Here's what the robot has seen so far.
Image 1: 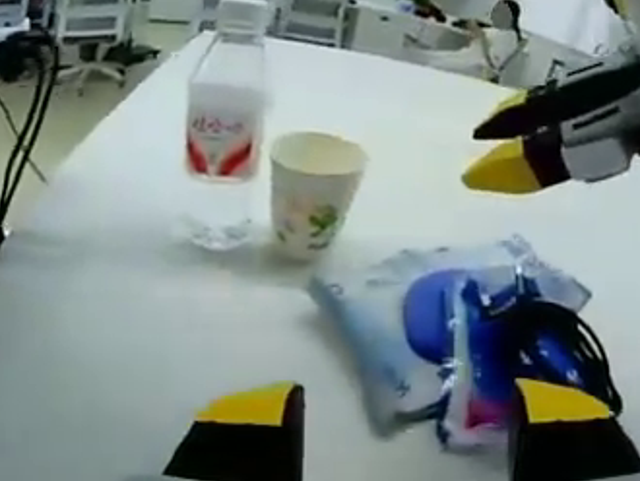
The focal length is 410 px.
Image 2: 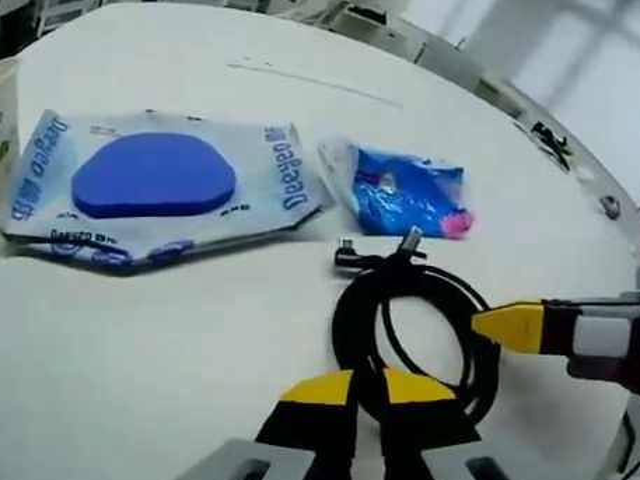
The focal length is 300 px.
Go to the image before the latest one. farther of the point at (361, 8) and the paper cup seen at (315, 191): The point at (361, 8)
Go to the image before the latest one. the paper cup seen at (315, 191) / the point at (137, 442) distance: 189 mm
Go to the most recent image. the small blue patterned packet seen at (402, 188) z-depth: 252 mm
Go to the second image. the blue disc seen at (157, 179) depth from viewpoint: 158 mm
